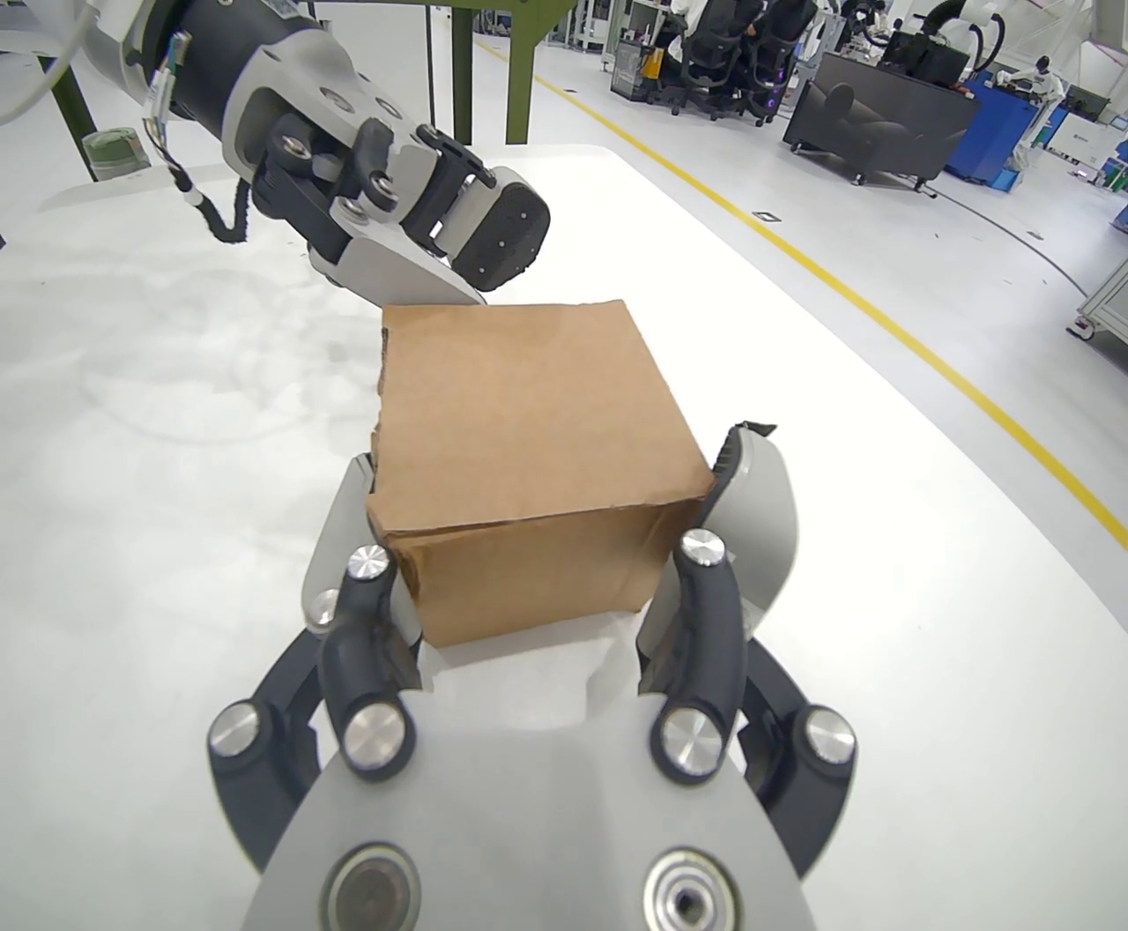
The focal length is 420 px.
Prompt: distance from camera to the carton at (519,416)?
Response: 11.1cm

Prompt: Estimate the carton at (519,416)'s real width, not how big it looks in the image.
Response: 8.1cm

